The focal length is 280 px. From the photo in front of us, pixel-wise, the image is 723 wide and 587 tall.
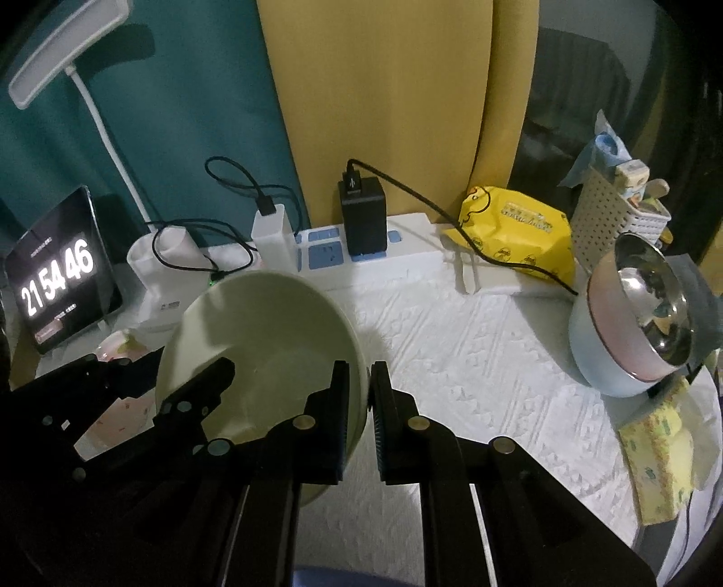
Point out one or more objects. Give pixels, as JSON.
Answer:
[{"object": "metal liner", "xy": [654, 293]}]

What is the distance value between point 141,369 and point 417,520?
20.2cm

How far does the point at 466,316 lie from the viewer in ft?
0.810

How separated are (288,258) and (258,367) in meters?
0.112

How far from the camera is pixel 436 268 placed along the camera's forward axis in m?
0.279

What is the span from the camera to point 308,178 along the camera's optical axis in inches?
10.20

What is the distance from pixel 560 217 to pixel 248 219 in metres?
0.355

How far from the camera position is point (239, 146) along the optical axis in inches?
9.61

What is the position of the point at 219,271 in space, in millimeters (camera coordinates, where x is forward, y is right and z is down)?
(305, -166, -29)

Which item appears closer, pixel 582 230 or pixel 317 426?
pixel 317 426

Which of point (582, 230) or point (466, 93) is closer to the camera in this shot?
point (466, 93)

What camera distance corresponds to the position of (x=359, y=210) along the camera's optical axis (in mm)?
227

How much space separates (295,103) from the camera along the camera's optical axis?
0.620 feet

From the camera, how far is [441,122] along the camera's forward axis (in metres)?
0.206

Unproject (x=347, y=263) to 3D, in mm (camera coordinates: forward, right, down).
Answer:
(267, -10, -31)

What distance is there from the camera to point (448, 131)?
0.213m

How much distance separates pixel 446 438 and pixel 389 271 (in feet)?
0.705

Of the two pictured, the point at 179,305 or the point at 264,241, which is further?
the point at 179,305
